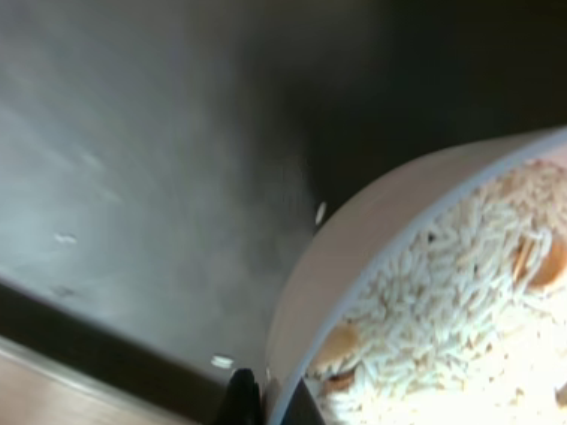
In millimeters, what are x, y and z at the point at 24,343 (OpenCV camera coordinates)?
(-88, 44, 158)

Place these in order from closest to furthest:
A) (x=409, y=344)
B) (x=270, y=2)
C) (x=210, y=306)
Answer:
(x=409, y=344) < (x=270, y=2) < (x=210, y=306)

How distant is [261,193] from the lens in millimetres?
156

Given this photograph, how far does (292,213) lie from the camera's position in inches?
6.26

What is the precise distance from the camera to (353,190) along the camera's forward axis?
16.0 cm

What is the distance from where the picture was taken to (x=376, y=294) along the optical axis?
11.5 centimetres

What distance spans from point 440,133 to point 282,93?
5.3 cm

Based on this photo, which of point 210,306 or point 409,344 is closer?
point 409,344

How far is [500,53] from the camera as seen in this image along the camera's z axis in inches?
6.04

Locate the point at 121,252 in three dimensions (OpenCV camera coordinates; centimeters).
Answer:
(-5.2, 1.3, 15.4)

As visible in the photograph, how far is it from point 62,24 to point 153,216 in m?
0.060

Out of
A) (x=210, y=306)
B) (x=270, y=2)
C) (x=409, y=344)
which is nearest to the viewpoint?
(x=409, y=344)

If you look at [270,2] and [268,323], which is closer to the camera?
[270,2]

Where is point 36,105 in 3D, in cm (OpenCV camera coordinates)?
(-7.1, -3.1, 13.7)

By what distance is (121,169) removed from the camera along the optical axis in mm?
147

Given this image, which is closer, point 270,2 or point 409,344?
point 409,344

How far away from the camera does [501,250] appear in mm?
116

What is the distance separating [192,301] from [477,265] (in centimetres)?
9.2

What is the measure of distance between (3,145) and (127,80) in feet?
0.137

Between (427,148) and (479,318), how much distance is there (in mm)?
62

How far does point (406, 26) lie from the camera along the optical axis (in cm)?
14.7

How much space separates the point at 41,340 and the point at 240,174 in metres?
0.088

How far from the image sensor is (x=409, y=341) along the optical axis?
116 millimetres
